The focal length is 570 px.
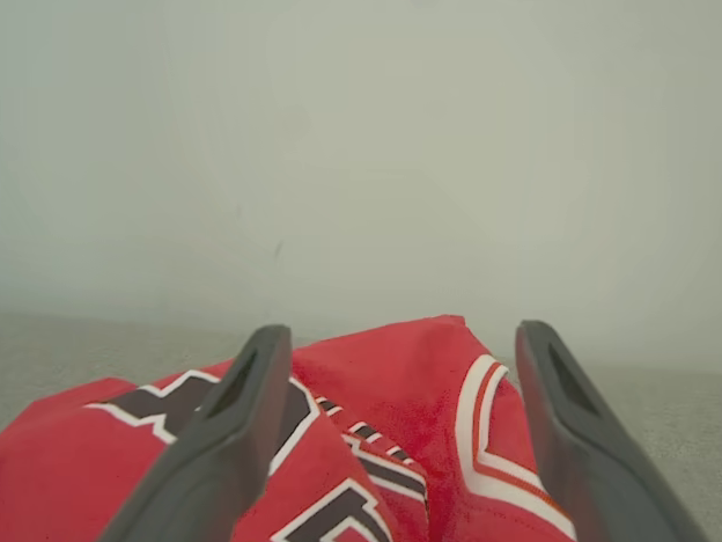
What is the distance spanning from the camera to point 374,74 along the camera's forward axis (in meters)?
0.45

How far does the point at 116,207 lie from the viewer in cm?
54.4

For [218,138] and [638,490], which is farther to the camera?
[218,138]

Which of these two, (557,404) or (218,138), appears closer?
(557,404)

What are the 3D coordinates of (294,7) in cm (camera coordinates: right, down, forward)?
(-4.6, -19.4, 44.5)

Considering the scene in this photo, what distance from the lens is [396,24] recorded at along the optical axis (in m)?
0.43

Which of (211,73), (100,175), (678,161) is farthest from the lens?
(100,175)

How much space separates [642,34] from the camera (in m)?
0.40

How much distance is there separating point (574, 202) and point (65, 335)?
384 mm

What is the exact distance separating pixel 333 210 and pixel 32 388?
26.3cm

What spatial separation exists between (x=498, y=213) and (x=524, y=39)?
0.430 feet

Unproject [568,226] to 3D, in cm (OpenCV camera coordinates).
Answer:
(17.4, -3.8, 45.9)

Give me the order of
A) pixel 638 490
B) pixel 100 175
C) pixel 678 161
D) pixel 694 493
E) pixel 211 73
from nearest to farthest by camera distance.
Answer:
pixel 638 490, pixel 694 493, pixel 678 161, pixel 211 73, pixel 100 175

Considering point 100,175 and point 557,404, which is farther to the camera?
point 100,175

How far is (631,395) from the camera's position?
0.31 metres

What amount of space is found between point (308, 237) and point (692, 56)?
33.2 centimetres

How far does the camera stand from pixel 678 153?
419 mm

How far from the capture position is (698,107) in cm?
40.5

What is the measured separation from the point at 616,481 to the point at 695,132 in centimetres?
42.9

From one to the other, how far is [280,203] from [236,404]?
0.43m

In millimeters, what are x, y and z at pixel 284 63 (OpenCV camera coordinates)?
(-56, -159, 462)

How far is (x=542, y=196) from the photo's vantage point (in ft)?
1.49

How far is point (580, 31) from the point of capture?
0.41 m
